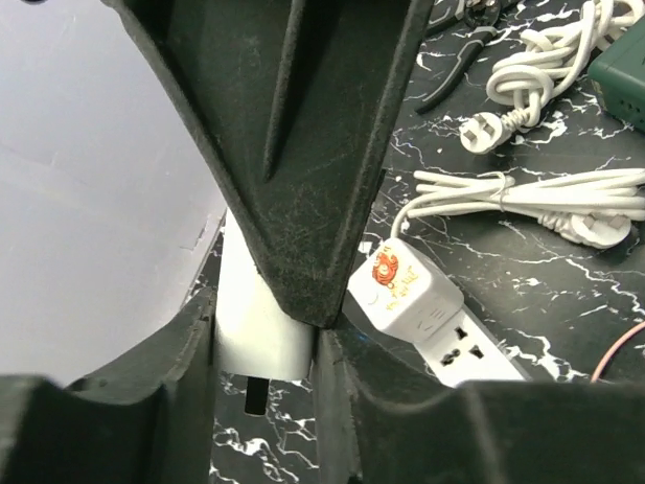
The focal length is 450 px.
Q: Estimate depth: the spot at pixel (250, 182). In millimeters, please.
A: 99 millimeters
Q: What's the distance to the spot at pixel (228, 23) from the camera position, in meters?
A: 0.092 meters
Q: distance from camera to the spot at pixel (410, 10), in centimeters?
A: 8.2 centimeters
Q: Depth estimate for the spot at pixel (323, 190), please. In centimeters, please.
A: 9.7 centimeters
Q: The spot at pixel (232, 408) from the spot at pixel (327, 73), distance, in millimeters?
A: 491 millimeters
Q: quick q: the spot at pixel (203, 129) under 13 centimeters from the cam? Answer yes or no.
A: yes
